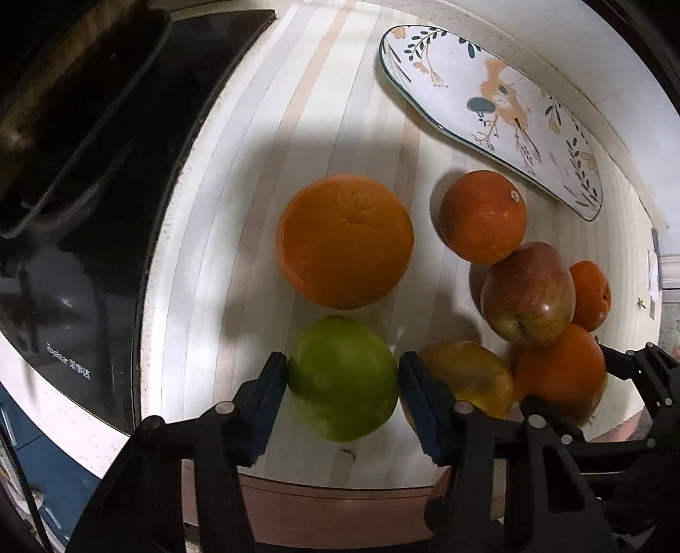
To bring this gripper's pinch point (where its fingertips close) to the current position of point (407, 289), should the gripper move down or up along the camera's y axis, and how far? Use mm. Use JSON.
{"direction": "up", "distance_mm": 33}

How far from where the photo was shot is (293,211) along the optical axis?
0.104 m

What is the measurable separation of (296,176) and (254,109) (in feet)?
0.233

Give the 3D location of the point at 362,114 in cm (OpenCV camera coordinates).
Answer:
(1.5, -12.8, 16.2)

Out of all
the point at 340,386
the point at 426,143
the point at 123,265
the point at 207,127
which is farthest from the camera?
the point at 426,143

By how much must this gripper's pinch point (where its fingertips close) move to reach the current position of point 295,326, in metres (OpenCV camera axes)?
(-0.026, -0.013, 0.010)

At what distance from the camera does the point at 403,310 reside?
0.494 ft

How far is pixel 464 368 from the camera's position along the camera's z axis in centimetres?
10.5

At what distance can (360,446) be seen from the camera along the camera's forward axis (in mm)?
137

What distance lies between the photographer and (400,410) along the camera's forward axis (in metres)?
0.143

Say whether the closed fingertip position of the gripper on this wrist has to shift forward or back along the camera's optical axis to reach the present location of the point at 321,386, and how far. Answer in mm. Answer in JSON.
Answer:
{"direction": "back", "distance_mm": 29}

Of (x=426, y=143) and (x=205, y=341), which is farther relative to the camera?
(x=426, y=143)

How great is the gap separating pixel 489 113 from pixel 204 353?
0.301 metres

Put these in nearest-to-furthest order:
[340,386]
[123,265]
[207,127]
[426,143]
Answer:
[340,386], [123,265], [207,127], [426,143]

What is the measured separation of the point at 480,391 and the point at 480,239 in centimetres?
7.5

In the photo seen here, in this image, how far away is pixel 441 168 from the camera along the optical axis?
0.549 ft

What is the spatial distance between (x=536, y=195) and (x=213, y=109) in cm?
28.9

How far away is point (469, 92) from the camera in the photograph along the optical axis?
0.567ft

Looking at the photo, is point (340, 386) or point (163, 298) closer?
point (340, 386)

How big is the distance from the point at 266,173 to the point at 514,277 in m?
0.159

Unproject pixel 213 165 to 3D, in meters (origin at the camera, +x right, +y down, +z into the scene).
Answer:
(-0.084, -0.080, 0.143)

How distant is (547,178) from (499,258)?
15.6 cm

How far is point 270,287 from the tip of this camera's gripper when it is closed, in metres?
0.054

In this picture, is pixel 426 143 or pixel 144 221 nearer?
pixel 144 221

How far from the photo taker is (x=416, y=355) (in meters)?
0.109

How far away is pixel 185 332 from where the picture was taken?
12.9 cm

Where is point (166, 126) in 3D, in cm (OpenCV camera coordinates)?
(-13.2, -12.1, 13.4)
